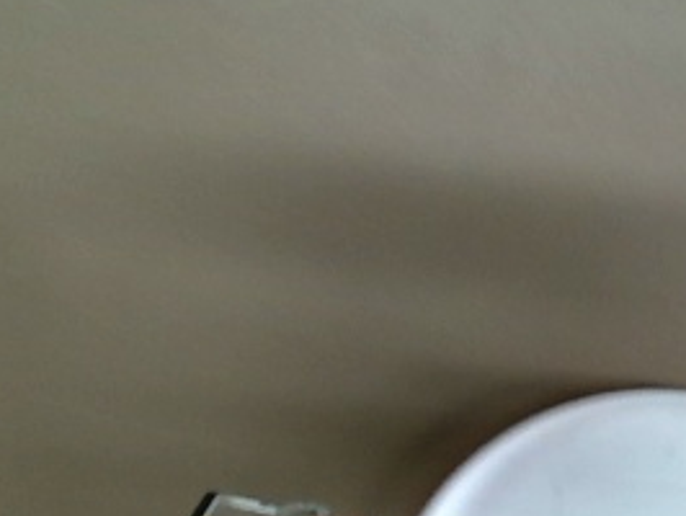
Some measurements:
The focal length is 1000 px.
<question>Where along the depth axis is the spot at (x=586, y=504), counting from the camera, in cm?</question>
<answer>34.3 centimeters</answer>
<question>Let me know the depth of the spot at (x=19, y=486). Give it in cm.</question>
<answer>38.0 centimeters</answer>
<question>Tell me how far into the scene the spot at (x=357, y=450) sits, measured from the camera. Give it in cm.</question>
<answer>35.8 centimeters</answer>
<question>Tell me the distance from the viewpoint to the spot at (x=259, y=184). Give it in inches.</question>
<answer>13.6 inches</answer>
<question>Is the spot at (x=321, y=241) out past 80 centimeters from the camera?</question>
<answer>No</answer>
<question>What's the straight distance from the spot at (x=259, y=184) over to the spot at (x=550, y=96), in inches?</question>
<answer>4.0 inches</answer>
